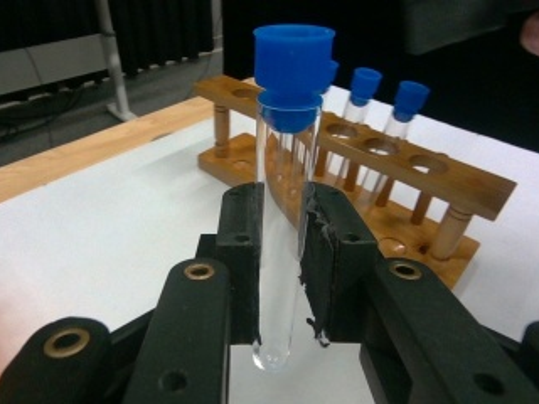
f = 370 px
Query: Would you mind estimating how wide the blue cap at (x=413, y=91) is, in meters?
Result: 0.015 meters
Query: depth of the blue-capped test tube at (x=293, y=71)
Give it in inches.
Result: 2.4 inches
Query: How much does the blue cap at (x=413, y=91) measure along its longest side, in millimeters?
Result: 22 millimeters
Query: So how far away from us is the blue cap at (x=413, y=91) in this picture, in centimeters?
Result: 20.5 centimeters
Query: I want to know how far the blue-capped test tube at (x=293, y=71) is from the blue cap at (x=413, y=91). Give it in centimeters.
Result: 17.3 centimeters
